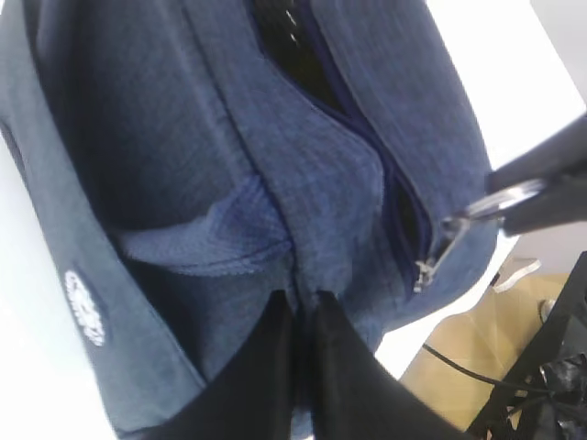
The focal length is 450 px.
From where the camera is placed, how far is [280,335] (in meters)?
0.09

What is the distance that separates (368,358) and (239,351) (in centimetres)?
2.5

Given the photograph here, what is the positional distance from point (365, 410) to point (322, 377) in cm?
1.7

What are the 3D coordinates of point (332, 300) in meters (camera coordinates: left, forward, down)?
(-0.009, 0.110, 0.023)

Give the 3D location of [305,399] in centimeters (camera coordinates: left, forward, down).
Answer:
(-0.2, 10.5, 4.5)

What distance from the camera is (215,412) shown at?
67mm

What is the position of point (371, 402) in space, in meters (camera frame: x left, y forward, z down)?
(-0.012, 0.070, 0.030)

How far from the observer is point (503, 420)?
483 mm

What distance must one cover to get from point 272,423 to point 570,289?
0.52m

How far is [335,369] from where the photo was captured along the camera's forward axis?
0.08m

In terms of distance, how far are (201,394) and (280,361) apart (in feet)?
0.06

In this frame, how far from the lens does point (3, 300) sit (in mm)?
188

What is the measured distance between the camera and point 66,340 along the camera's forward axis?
0.651 ft

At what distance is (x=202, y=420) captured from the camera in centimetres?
6.5

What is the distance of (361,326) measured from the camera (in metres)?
0.11

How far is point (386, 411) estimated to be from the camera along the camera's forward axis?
6.8 centimetres

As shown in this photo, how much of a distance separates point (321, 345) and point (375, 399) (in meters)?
0.02
